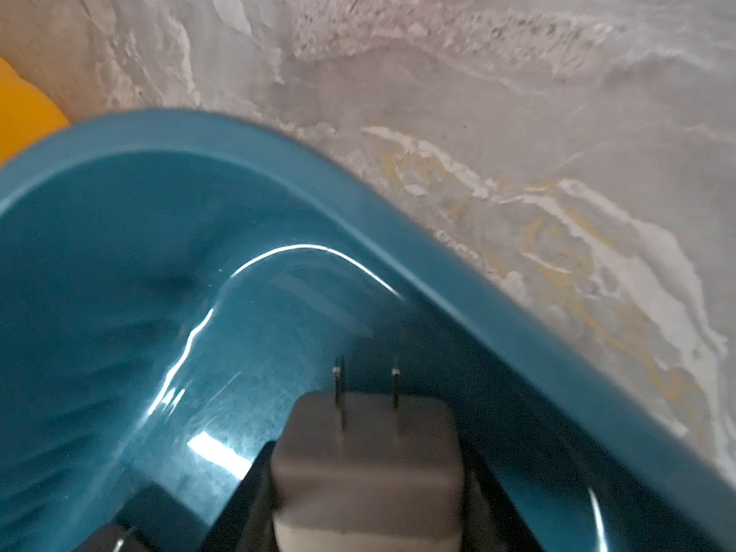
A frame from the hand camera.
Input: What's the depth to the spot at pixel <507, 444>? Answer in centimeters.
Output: 10.0 cm
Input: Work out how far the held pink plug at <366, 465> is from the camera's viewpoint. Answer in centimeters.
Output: 7.5 cm
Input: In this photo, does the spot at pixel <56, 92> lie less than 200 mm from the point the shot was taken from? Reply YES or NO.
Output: YES
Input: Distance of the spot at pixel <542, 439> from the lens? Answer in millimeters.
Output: 98 mm
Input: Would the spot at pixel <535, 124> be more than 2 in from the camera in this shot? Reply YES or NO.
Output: YES
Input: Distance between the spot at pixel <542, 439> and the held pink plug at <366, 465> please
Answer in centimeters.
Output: 5.2 cm
